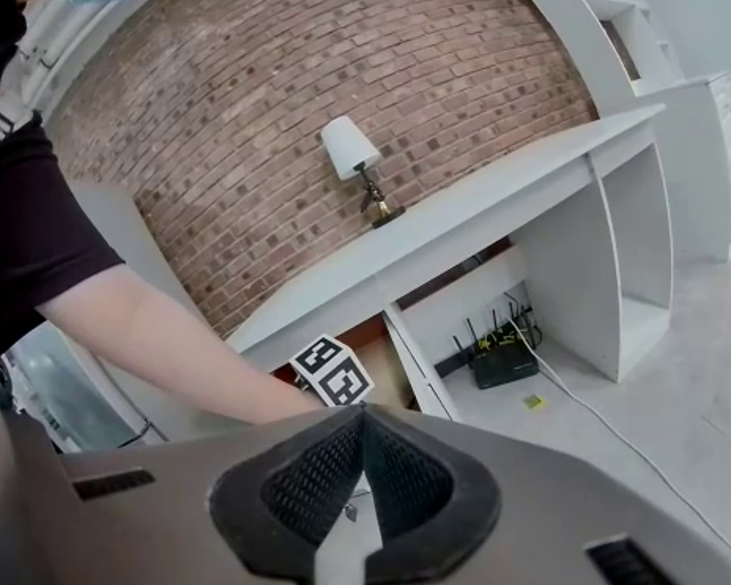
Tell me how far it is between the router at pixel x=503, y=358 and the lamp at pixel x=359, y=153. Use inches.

37.5

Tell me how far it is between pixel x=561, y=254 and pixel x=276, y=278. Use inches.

41.0

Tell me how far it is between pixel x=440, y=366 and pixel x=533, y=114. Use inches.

49.5

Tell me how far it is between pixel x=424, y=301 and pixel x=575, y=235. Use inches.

21.8

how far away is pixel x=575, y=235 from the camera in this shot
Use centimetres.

51.6

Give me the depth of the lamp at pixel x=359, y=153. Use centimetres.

70.0

